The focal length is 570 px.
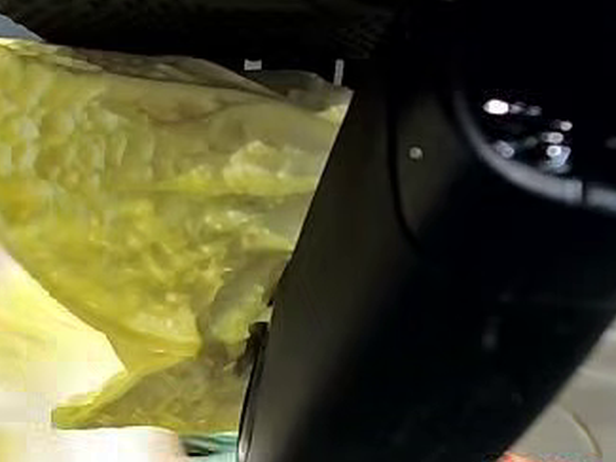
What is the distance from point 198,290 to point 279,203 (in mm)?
19

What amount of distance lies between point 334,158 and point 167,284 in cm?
3.7

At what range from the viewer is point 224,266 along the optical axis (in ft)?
0.29

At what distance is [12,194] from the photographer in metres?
0.08

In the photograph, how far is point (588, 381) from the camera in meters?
0.12

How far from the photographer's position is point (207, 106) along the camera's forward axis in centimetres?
8.1

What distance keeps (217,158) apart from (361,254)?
0.100 ft

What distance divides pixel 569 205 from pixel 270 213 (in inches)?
1.82

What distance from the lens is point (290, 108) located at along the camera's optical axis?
0.274ft

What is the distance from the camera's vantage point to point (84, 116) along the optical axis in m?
0.08

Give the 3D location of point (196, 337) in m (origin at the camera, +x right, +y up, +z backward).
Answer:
(-0.018, -0.017, -0.092)

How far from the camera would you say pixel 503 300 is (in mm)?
57

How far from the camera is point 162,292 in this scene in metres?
0.09

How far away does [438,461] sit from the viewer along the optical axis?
0.261 ft

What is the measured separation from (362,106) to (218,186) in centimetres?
3.0

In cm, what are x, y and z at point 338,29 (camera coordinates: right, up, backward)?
(0.4, 2.5, -6.9)

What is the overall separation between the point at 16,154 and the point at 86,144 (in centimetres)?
1.0

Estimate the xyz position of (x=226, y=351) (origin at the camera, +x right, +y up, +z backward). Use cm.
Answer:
(-1.3, -1.9, -9.4)
